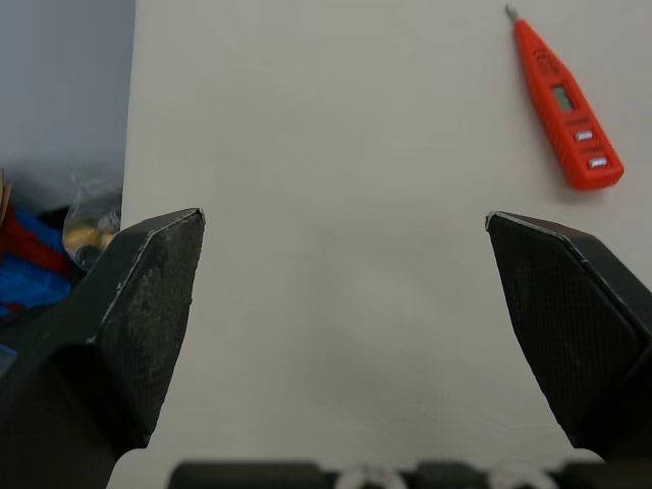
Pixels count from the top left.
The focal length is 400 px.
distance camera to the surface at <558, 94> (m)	0.18
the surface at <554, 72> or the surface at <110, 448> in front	surface at <110, 448>
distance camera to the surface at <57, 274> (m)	0.86
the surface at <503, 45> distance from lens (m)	0.21
